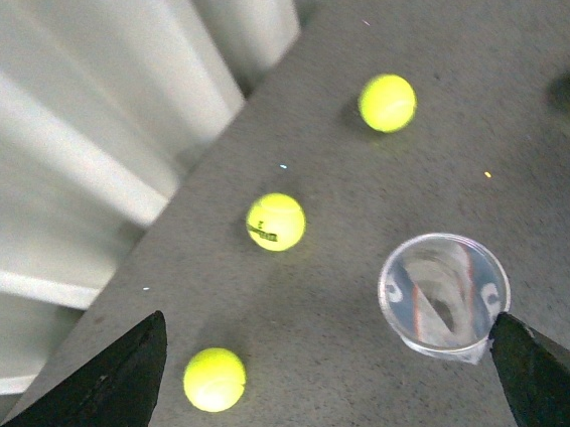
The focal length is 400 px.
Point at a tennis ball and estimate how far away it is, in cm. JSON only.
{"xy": [386, 99], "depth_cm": 48.1}
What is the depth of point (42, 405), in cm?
6.8
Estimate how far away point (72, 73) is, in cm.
39.0
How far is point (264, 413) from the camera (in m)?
0.451
